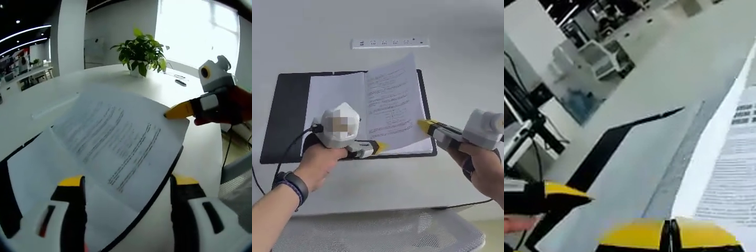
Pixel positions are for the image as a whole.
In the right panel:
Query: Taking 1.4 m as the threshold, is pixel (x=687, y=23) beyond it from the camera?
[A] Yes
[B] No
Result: [B]
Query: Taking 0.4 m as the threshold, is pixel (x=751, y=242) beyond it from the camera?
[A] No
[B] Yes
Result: [A]
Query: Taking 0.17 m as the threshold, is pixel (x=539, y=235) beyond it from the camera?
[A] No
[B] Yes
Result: [B]
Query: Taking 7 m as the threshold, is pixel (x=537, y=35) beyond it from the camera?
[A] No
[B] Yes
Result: [A]
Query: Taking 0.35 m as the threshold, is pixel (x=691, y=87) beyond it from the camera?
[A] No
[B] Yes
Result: [B]
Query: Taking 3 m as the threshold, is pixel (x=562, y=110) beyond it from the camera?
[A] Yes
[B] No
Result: [B]
